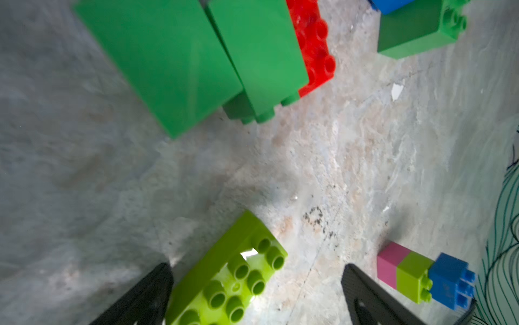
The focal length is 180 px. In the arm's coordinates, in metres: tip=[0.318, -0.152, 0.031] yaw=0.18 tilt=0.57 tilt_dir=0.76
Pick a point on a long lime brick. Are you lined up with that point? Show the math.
Long lime brick: at (233, 276)
Going straight down, the gripper lands at: (252, 264)
Offset right in the picture ≈ -0.012 m
Offset up in the picture ≈ -0.002 m
Picture right, in the arm's axes = (cos(yaw), sin(yaw)) = (cos(0.18), sin(0.18)) = (0.984, 0.179)
Picture up, in the arm's axes = (-sin(yaw), cos(yaw)) = (-0.179, 0.984)
Move = offset right * picture right + offset up * picture up = -0.012 * (0.984, 0.179) + (-0.002) * (-0.179, 0.984) = (-0.011, -0.004) m
New position = tip + move = (0.318, -0.152) + (-0.011, -0.004) = (0.307, -0.156) m
Distance to move = sqrt((-0.011)^2 + (-0.004)^2) = 0.012 m
Lined up (within 0.02 m)? 0.012 < 0.02, so yes
